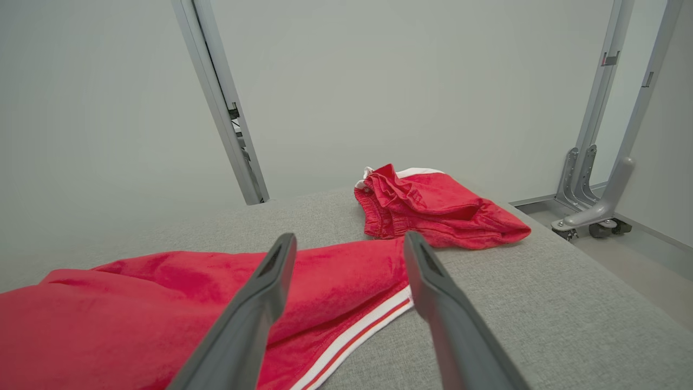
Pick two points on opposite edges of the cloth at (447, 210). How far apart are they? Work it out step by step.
True size ≈ 19.0 cm
Endpoints: (355, 195), (522, 222)
Size in the image = sqrt((522 - 355)^2 + (222 - 195)^2) = 169 px
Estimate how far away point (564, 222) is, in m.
0.774
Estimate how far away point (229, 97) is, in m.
0.616
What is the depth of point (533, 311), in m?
0.201
